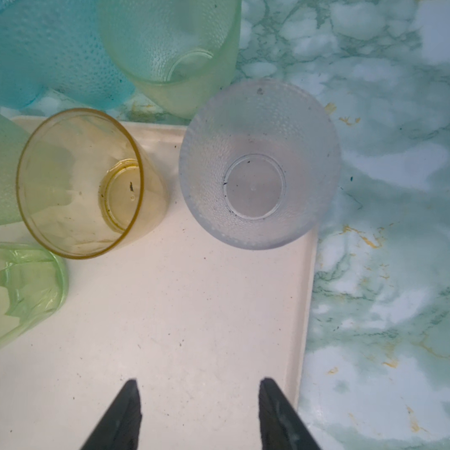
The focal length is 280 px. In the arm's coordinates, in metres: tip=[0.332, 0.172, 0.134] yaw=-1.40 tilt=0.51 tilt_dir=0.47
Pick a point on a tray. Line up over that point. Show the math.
Tray: at (185, 313)
Where the gripper would land: (219, 308)
Error right in the picture: about -0.026 m
Error up in the picture: about -0.005 m
Picture right, in the arm's axes = (cos(yaw), sin(yaw)) = (cos(-1.40), sin(-1.40)) = (0.170, -0.985)
Picture up, in the arm's axes = (-sin(yaw), cos(yaw)) = (0.985, 0.170)
Move = error right * picture right + error up * picture up = -0.026 * (0.170, -0.985) + (-0.005) * (0.985, 0.170) = (-0.009, 0.025) m
New position = tip + move = (0.332, 0.172) + (-0.009, 0.025) = (0.323, 0.197) m
Distance to move = sqrt((-0.009)^2 + 0.025^2) = 0.027 m
Lined up already (within 0.02 m)? 0.027 >= 0.02, so no
